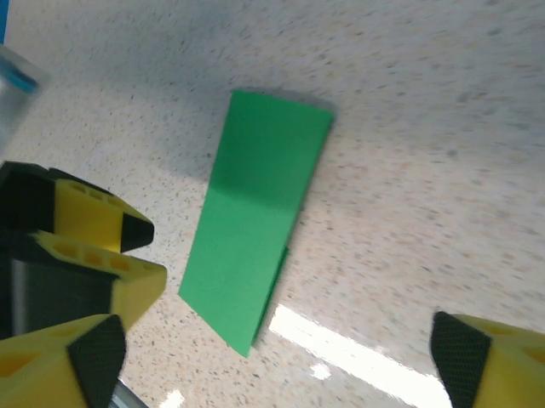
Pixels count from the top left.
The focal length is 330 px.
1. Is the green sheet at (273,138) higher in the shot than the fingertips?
yes
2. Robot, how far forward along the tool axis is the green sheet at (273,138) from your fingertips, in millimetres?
184 mm
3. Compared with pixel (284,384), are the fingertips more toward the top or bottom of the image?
top
